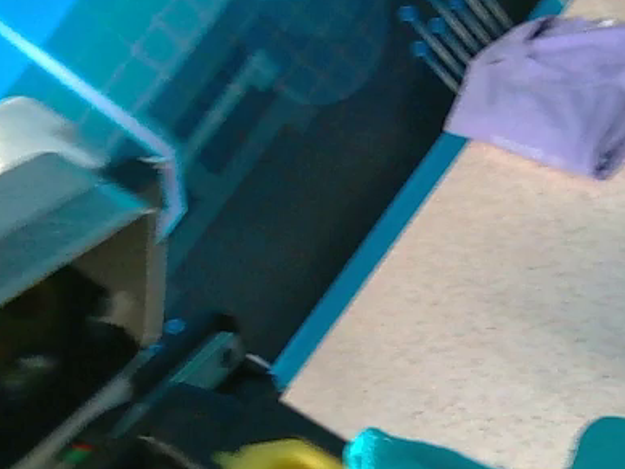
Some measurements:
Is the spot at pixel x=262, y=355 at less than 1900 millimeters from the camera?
yes
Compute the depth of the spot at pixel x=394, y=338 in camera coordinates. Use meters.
0.626
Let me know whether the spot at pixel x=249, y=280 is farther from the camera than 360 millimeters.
yes
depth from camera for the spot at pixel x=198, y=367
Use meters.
0.167
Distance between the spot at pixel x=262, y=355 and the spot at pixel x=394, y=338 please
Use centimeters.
22.4
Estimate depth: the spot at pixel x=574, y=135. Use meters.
0.549
